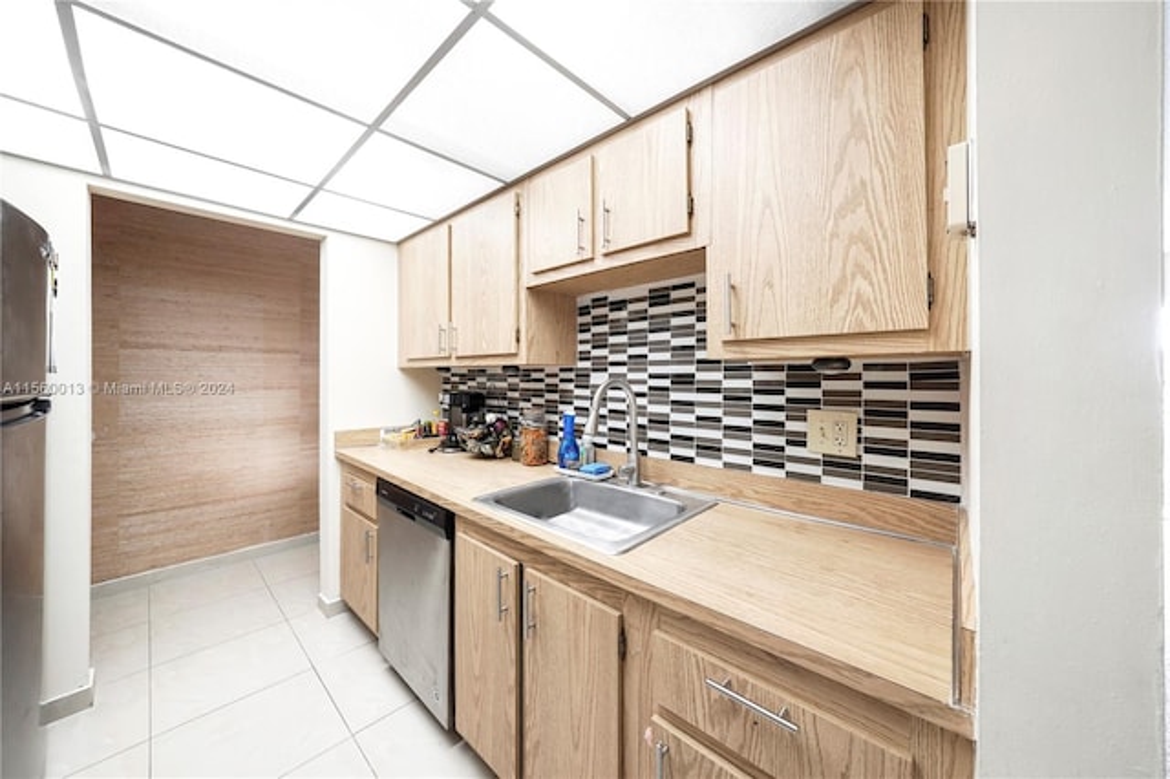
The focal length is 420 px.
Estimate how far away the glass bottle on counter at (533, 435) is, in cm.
186.1
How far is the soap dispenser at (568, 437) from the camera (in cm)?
172.0
